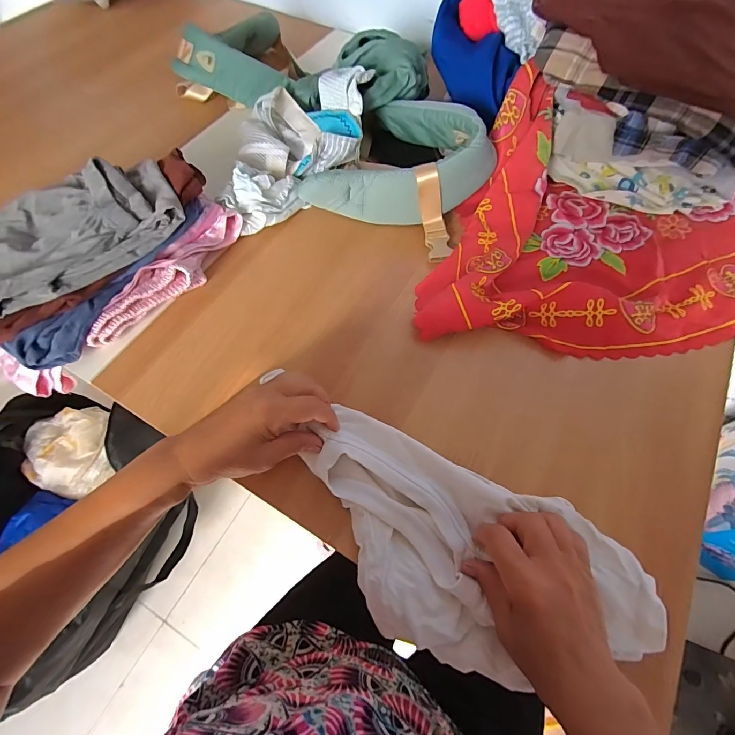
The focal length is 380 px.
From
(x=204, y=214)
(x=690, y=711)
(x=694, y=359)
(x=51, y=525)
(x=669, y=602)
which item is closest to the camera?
(x=51, y=525)

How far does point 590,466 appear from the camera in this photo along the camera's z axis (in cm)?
37.6

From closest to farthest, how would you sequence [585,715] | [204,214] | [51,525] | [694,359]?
[585,715]
[51,525]
[694,359]
[204,214]

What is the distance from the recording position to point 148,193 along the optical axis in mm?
460

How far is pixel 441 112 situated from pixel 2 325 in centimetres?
56.7

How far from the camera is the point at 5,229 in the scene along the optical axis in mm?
444

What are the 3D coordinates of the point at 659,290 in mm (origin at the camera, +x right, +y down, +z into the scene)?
(352, -93, 461)

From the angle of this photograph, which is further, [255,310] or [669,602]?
[255,310]

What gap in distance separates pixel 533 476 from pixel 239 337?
34.7 centimetres

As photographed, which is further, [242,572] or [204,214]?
[242,572]

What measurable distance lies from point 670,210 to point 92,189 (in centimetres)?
75.1

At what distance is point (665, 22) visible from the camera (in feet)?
1.439

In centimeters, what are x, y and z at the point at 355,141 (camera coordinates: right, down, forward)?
(-1.5, -29.8, 50.3)

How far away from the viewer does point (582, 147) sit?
1.720 ft

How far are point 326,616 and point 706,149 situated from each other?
2.482ft

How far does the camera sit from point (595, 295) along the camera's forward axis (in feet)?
1.418

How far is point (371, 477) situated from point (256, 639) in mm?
259

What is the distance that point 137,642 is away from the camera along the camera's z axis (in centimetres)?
90.7

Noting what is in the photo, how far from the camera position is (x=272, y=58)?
742mm

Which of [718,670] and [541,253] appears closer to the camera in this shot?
[541,253]

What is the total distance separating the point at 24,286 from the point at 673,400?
2.292 ft

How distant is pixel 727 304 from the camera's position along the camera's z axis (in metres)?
0.466

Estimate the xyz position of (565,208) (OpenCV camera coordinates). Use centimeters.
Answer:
(27.5, -22.1, 52.9)
